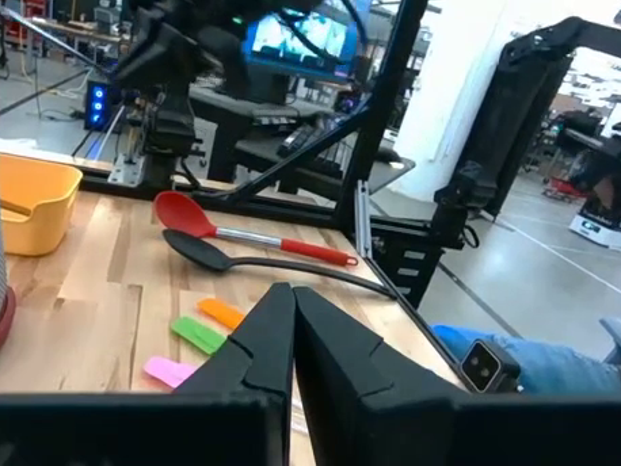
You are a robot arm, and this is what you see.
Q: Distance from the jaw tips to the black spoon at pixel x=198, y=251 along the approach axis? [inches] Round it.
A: 14 in.
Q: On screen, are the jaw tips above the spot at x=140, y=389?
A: Yes.
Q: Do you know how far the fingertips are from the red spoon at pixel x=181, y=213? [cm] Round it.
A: Something like 44 cm.
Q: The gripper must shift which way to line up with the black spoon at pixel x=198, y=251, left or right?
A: Left, no doubt.
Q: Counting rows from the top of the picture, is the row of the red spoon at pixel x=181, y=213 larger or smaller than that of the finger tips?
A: The row number is smaller for the red spoon at pixel x=181, y=213.
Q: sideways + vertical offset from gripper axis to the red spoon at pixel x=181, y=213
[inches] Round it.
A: The alignment correction needed for the red spoon at pixel x=181, y=213 in the tool frame is 4 in left and 4 in down.
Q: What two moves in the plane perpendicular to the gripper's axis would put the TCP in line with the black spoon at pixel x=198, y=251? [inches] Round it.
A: Move the gripper 3 in left and 5 in down.
